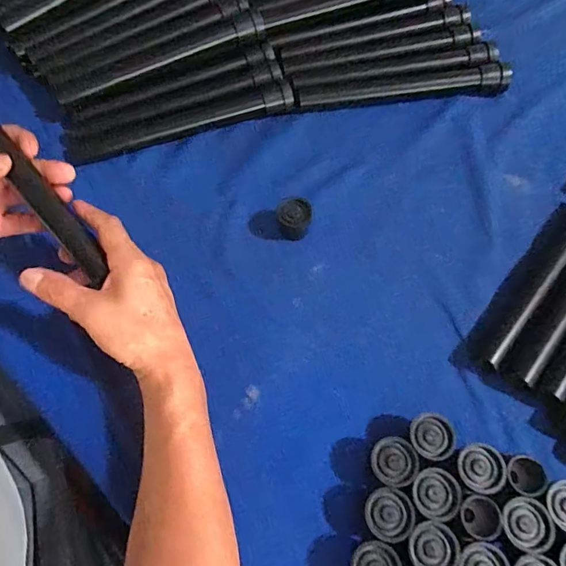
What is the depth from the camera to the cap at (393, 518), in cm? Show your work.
Edges: (390, 487), (390, 543)
Physical size across the line of sight ≈ 4.2 cm
Size in pixels = 543 - 487 = 56 px
Focal length ≈ 450 px
Depth = focal length · physical size / size in pixels = 450 · 4.2 / 56 = 33.8 cm
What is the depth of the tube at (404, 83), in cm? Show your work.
Edges: (296, 94), (511, 75)
Physical size across the line of sight ≈ 25.3 cm
Size in pixels = √((511 - 296)² + (94 - 75)²) = 216 px
Depth = focal length · physical size / size in pixels = 450 · 25.3 / 216 = 52.7 cm
